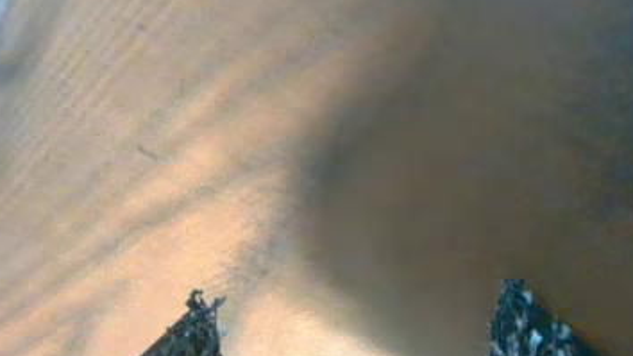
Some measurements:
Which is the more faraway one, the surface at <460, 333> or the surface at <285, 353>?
It's the surface at <285, 353>.

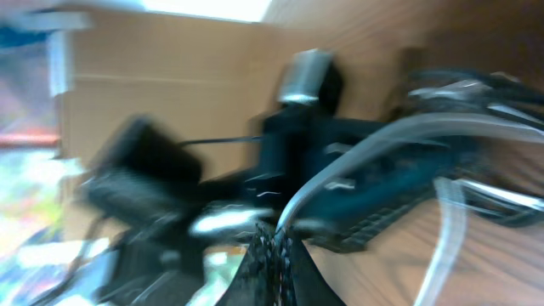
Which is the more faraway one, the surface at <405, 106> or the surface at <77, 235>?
It's the surface at <77, 235>.

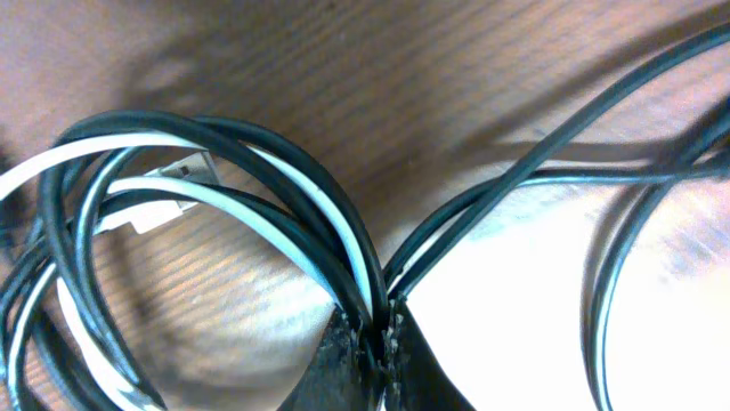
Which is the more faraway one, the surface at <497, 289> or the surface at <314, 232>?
It's the surface at <497, 289>.

